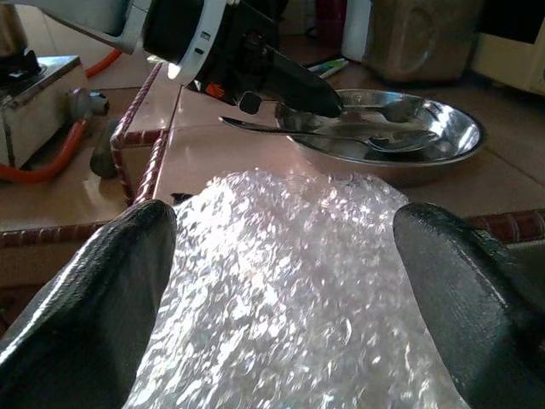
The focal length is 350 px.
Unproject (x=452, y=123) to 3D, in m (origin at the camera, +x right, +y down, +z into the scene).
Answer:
(0.153, -0.062, 0.283)

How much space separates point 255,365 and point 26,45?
0.704 m

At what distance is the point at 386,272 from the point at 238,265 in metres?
0.064

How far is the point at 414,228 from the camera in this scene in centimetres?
8.8

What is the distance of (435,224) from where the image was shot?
0.080 meters

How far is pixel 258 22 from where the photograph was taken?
0.737ft

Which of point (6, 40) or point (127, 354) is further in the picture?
point (6, 40)

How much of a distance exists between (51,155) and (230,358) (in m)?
0.537

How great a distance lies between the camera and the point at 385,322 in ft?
0.400

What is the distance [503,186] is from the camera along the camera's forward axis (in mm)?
252

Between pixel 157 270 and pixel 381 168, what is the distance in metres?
0.173

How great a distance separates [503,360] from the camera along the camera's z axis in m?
0.058

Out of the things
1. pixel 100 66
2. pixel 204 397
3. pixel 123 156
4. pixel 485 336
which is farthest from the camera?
pixel 100 66

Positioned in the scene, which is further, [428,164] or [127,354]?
[428,164]

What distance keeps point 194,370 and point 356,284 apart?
0.069 m

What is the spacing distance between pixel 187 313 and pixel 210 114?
0.298m

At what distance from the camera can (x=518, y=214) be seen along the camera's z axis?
0.222 metres

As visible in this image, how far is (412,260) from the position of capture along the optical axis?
0.090 metres

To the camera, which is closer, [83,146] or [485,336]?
[485,336]

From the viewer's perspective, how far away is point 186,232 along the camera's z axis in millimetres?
181

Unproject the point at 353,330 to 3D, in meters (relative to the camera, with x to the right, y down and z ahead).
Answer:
(0.030, 0.047, 0.121)

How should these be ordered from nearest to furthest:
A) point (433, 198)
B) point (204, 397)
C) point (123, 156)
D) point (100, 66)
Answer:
point (204, 397)
point (433, 198)
point (123, 156)
point (100, 66)

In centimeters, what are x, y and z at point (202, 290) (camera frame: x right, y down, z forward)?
(-3.0, 4.0, 14.8)
